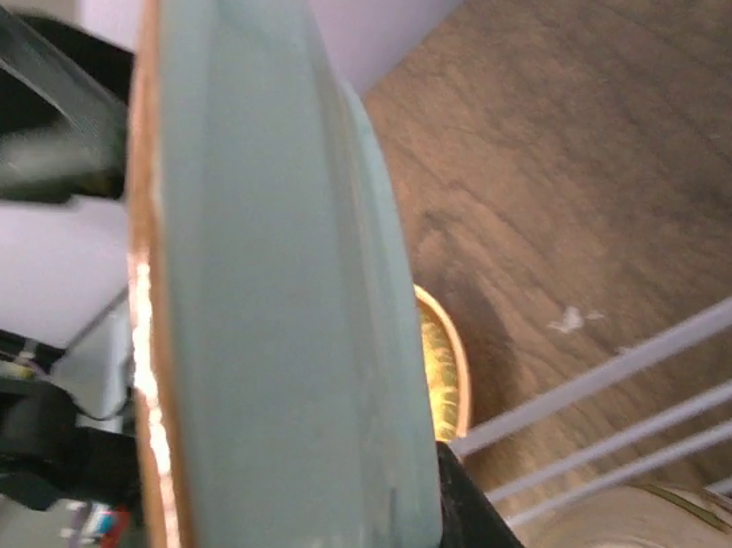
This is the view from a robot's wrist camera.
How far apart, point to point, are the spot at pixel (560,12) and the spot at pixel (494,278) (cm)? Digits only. 22.6
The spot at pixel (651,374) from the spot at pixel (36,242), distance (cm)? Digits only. 69.3
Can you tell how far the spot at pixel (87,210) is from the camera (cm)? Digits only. 64.2
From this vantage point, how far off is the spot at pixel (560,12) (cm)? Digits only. 40.3
